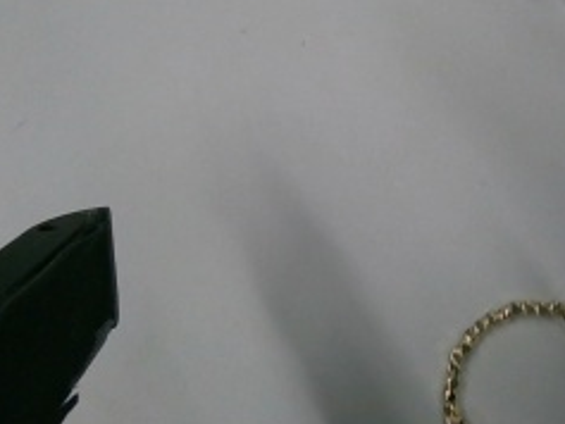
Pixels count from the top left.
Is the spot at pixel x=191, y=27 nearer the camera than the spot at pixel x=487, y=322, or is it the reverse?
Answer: Closer: the spot at pixel x=487, y=322
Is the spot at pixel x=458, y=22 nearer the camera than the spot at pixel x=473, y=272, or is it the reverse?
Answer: Closer: the spot at pixel x=473, y=272
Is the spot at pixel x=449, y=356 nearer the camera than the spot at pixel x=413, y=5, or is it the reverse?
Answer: Closer: the spot at pixel x=449, y=356
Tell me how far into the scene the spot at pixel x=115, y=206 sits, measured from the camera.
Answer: 16.5 cm, roughly.
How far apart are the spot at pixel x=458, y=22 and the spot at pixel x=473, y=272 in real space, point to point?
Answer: Around 7.2 cm, point to point.
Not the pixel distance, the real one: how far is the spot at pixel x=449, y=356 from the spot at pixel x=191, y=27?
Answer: The distance is about 13.3 cm.
